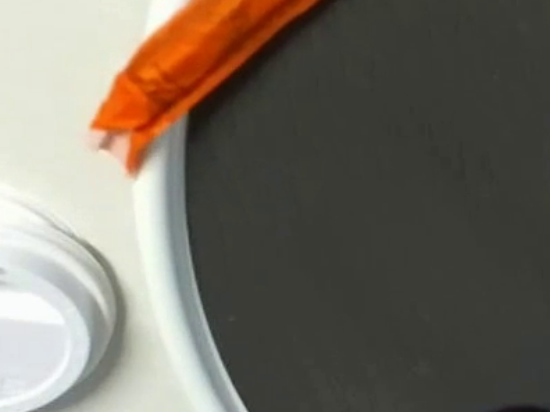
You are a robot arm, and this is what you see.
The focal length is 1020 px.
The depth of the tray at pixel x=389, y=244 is 38.0 centimeters.
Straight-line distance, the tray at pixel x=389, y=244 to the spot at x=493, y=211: 4.1 centimeters.
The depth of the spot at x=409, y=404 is 40.9 centimeters.
